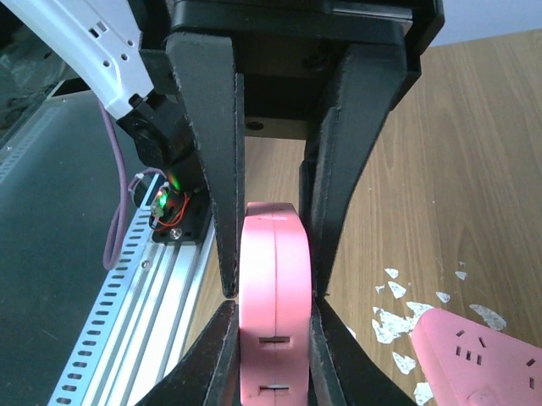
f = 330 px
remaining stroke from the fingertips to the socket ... 7 cm
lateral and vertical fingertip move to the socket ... 13 cm to the right and 12 cm down
